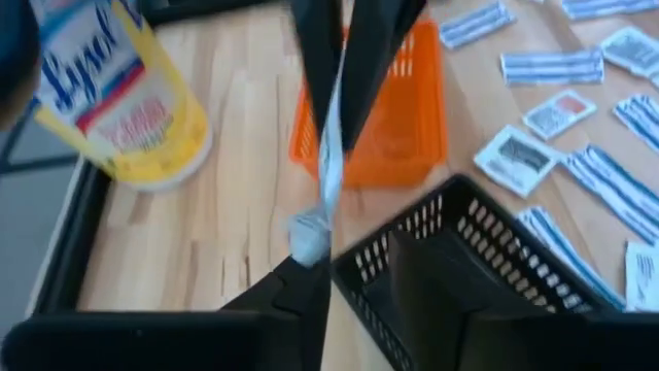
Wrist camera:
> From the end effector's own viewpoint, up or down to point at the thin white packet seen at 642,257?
down
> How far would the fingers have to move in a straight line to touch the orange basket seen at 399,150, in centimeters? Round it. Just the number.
21
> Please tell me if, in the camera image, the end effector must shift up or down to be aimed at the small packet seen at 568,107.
up
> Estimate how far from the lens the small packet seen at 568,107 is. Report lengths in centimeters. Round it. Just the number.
30
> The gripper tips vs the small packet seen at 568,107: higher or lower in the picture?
lower
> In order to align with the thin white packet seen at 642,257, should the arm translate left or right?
right
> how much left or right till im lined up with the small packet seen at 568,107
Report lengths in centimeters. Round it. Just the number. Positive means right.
+20
